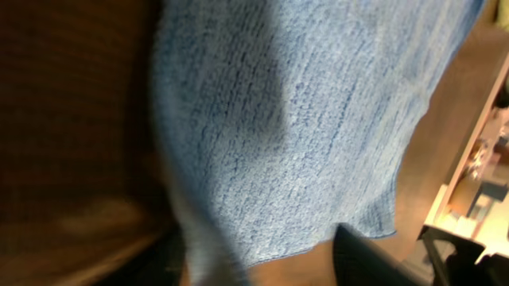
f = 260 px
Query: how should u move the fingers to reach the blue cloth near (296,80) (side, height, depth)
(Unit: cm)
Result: 2.0 cm to the right, 4.5 cm up and 5.3 cm forward
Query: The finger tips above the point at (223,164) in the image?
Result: no
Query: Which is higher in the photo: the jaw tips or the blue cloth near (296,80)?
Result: the blue cloth near (296,80)
